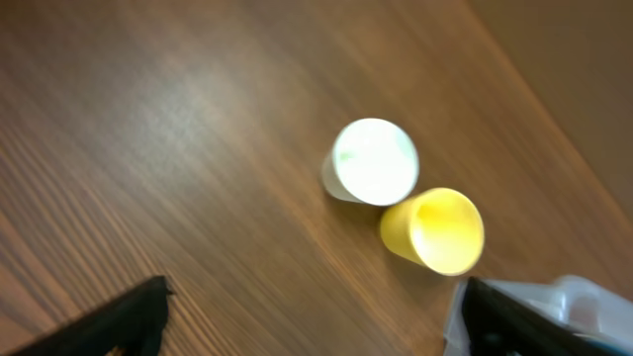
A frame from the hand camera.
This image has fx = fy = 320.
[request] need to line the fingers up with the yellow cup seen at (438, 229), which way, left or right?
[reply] That's right.
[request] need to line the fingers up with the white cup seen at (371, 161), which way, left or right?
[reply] That's right.
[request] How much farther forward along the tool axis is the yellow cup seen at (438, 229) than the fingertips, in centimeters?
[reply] 20.9cm.
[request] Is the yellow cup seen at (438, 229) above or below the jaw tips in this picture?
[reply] The yellow cup seen at (438, 229) appears above the jaw tips in the picture.
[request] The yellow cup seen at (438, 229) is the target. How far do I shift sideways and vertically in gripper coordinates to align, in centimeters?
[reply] Shift 12.8cm to the right and 12.5cm down.
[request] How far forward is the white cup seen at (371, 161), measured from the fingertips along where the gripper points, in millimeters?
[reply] Close to 212mm.
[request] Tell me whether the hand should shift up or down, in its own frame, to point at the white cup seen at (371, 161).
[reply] You'd move down.
